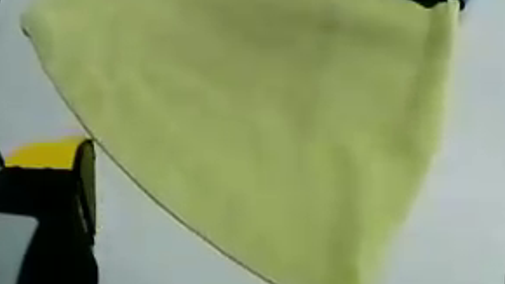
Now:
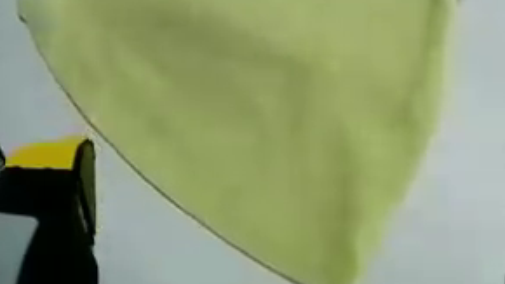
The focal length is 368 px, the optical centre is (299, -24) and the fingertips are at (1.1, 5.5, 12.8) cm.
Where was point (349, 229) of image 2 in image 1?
[351, 246]
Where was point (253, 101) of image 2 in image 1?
[254, 117]
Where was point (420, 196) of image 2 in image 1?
[421, 213]
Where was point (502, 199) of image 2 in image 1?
[502, 202]
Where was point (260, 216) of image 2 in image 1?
[261, 231]
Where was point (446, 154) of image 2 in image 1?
[448, 171]
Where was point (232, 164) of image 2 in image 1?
[233, 179]
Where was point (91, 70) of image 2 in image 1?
[93, 82]
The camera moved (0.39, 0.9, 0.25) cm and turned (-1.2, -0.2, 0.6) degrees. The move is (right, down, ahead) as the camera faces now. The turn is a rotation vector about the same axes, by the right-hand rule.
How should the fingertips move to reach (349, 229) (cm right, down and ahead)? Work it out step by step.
In image 1: (351, 246)
Lens distortion: too large to triangulate
Depth by eye: about 15.8 cm
Right of the camera: about 2.6 cm
Down from the camera: about 13.2 cm
Offset = (right, down, depth) - fingertips = (2.6, 13.2, 15.8) - (1.1, 5.5, 12.8) = (1.5, 7.7, 3.0) cm
Between the fingers? no
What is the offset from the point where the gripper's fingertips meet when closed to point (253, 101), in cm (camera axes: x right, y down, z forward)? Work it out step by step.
In image 1: (254, 117)
Lens distortion: too large to triangulate
Depth by eye: about 21.9 cm
Right of the camera: about -2.9 cm
Down from the camera: about 7.8 cm
Offset = (right, down, depth) - fingertips = (-2.9, 7.8, 21.9) - (1.1, 5.5, 12.8) = (-4.0, 2.3, 9.1) cm
Between the fingers? no
